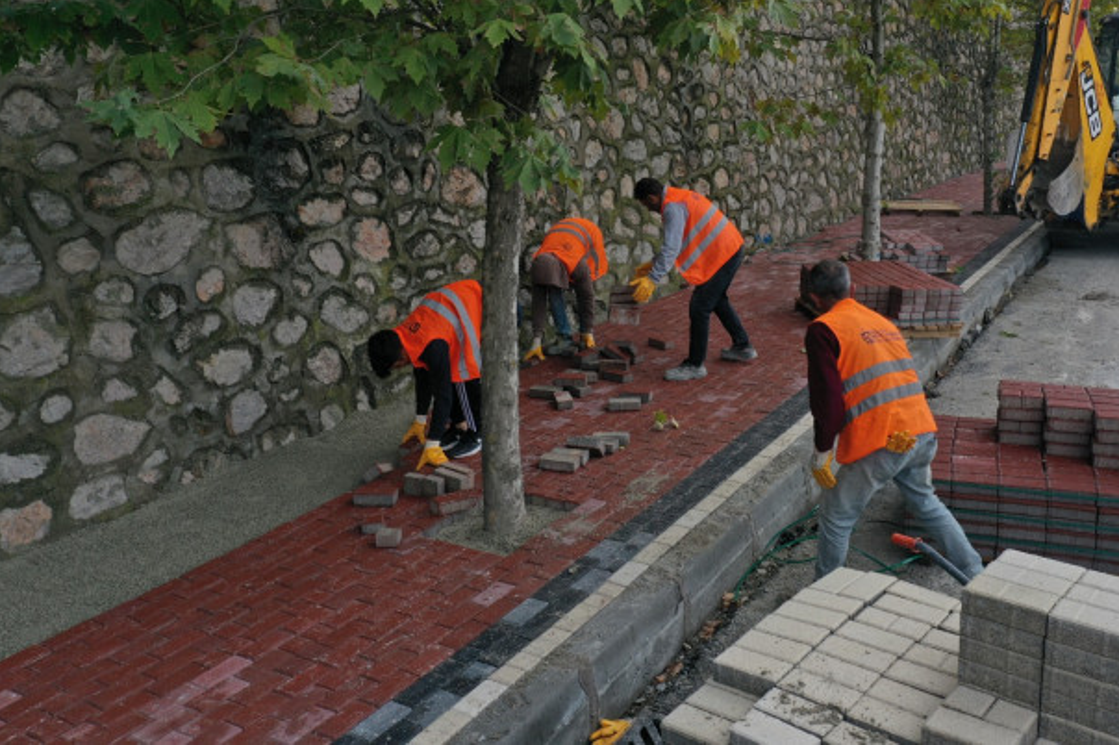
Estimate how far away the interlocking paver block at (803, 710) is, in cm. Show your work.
Endpoints: (762, 697), (836, 726)
Actual span ≈ 24.5 cm
Span in pixels = √((836 - 762)² + (726 - 697)²) = 79 px
Focal length ≈ 960 px
Depth = focal length · actual span / span in pixels = 960 · 24.5 / 79 = 297.7 cm
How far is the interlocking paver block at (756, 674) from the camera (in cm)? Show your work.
Endpoints: (715, 659), (778, 681)
Actual span ≈ 22.5 cm
Span in pixels = √((778 - 715)² + (681 - 659)²) = 67 px
Depth = focal length · actual span / span in pixels = 960 · 22.5 / 67 = 322.4 cm
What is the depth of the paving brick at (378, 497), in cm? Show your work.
Endpoints: (351, 499), (398, 497)
Actual span ≈ 26.5 cm
Span in pixels = √((398 - 351)² + (499 - 497)²) = 47 px
Depth = focal length · actual span / span in pixels = 960 · 26.5 / 47 = 541.3 cm
